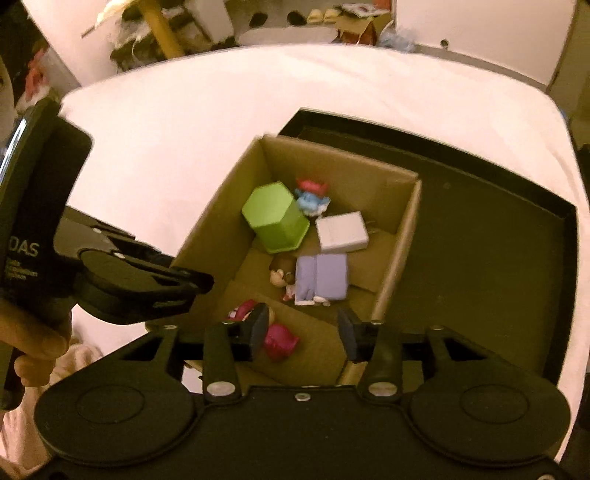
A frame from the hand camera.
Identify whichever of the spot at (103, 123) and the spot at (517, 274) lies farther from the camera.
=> the spot at (103, 123)
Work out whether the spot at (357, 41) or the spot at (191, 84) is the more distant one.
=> the spot at (357, 41)
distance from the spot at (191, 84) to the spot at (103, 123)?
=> 12.0 in
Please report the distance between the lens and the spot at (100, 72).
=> 41.2 in
